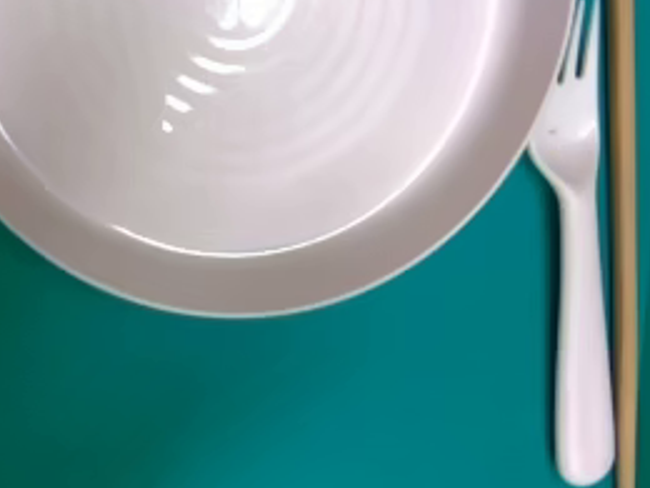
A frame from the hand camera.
Q1. Can you tell how far the spot at (178,271) is from the camera, in centimeters?
A1. 23.9 centimeters

Q2. The spot at (611,419) vs the spot at (153,98): how much deeper into the scene is the first, in centimeters?
A2. 5.3 centimeters

Q3. Tell me the distance from the viewpoint to the spot at (181,111). [centimeters]
A3. 23.9 centimeters

Q4. Guess how far the spot at (608,251) is from the lens. [centimeters]
A4. 28.6 centimeters

